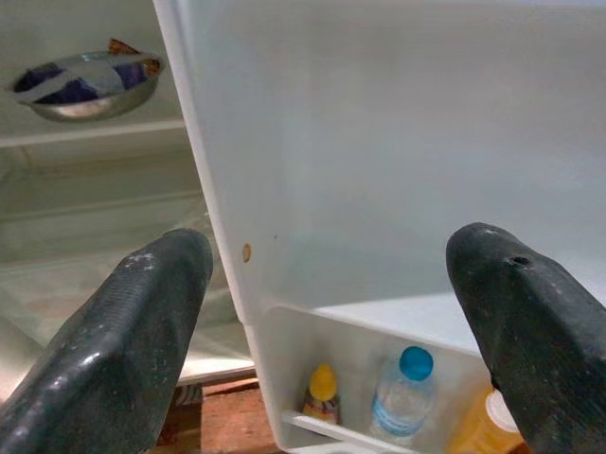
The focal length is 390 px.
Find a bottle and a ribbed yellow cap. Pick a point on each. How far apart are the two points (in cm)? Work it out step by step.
Bottle: at (402, 402), depth ≈ 44.8 cm
Ribbed yellow cap: at (323, 385), depth ≈ 45.6 cm
Gap in the image plane ≈ 9.4 cm
Depth gap = 45.6 - 44.8 = 0.8 cm
Total distance = √(gap in the image plane² + depth gap²) = √(9.4² + 0.8²) = 9.4 cm
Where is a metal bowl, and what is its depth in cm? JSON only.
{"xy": [110, 106], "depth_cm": 40.9}
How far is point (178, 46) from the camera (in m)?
0.17
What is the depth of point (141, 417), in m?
0.07
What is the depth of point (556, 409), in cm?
6.4
